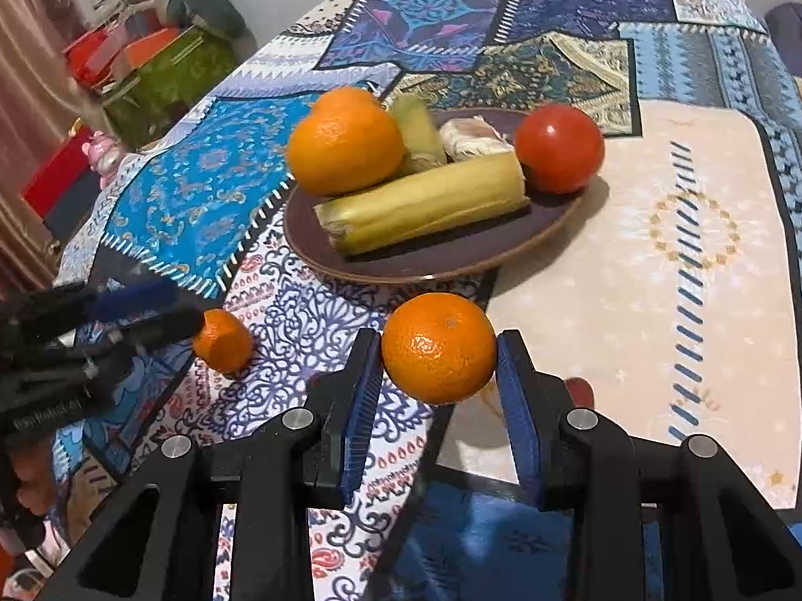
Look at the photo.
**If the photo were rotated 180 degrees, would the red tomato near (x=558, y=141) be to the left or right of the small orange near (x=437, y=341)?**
left

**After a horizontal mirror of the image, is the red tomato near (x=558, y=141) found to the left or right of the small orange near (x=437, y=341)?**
left

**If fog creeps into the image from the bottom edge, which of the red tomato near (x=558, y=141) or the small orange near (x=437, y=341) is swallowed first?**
the small orange

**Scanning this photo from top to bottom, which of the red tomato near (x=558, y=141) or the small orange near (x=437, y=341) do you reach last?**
the small orange

